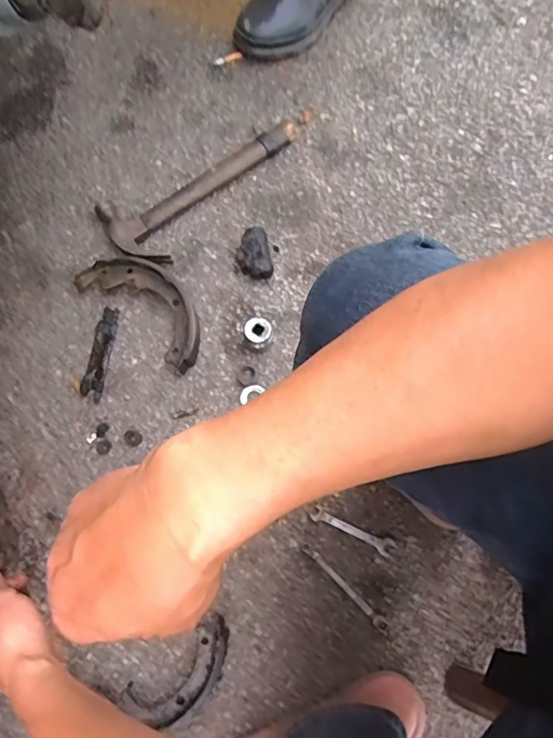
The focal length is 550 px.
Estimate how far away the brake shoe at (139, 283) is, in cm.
75.0
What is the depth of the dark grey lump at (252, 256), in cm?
77.1
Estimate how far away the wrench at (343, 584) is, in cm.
68.1
